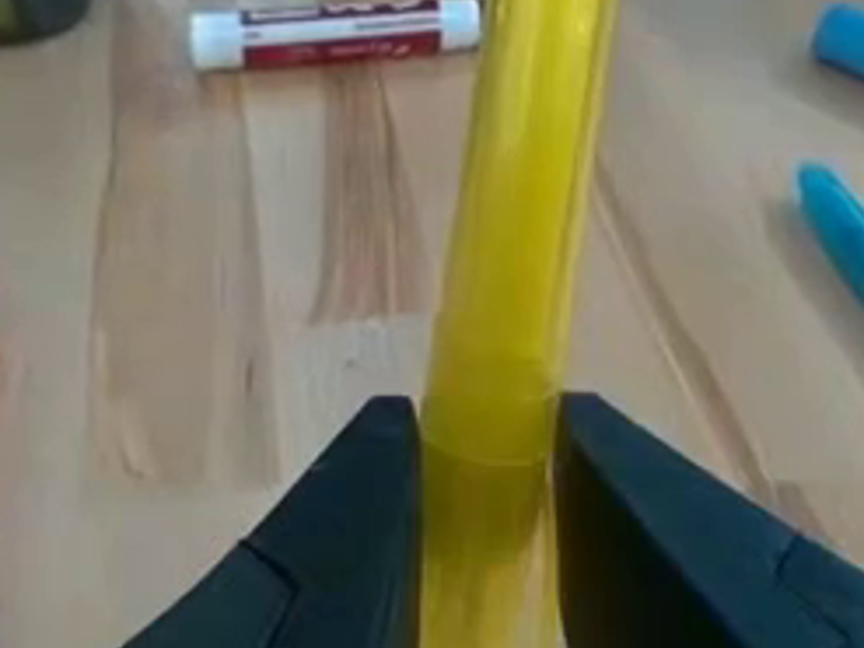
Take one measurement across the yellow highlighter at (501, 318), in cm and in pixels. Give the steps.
Actual size ≈ 1.2 cm
Edges: (439, 313), (567, 325)
Size in the image = √((567 - 439)² + (325 - 313)²) = 129 px
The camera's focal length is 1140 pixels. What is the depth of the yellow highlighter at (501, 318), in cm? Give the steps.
Distance from the camera = focal length × actual size / size in the image = 1140 × 1.2 / 129 = 10.6 cm
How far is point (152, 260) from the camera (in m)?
0.303
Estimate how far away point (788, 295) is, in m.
0.291
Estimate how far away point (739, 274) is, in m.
0.297
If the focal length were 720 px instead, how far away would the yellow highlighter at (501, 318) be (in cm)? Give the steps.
Distance from the camera = focal length × actual size / size in the image = 720 × 1.2 / 129 = 6.7 cm
